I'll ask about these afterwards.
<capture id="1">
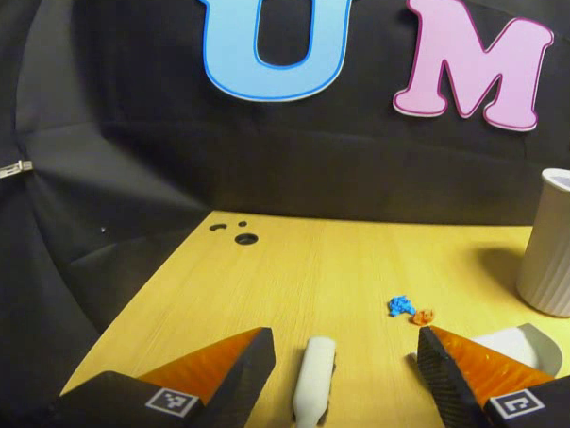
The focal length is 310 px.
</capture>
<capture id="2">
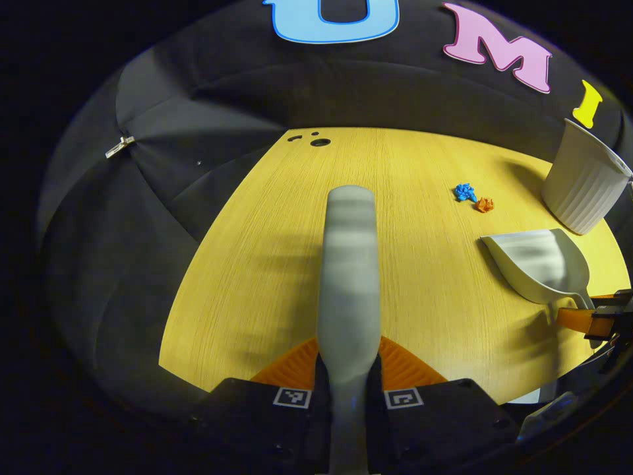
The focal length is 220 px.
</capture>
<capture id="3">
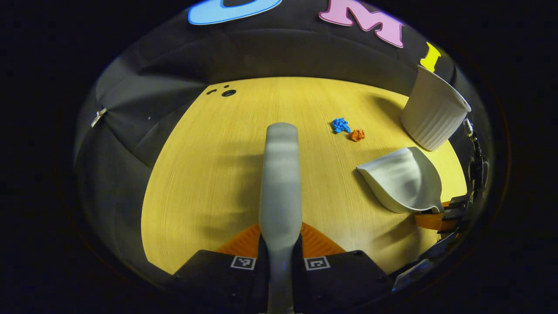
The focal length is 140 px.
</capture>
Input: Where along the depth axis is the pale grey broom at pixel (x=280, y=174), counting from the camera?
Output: 12.1 centimetres
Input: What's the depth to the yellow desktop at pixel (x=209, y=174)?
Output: 23.6 centimetres
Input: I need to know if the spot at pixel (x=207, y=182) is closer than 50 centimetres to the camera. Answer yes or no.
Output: yes
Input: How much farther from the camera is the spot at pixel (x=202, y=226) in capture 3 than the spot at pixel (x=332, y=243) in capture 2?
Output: 5.5 centimetres
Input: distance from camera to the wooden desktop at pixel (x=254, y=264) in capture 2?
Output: 28.8 centimetres
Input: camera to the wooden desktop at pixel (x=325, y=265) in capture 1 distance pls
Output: 55.4 centimetres
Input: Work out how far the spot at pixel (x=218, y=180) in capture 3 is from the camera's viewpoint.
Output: 23.0 centimetres
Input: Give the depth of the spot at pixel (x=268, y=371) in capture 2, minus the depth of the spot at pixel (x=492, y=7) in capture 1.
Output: -24.1 centimetres
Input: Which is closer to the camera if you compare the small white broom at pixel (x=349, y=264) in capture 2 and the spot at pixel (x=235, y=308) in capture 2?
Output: the small white broom at pixel (x=349, y=264) in capture 2
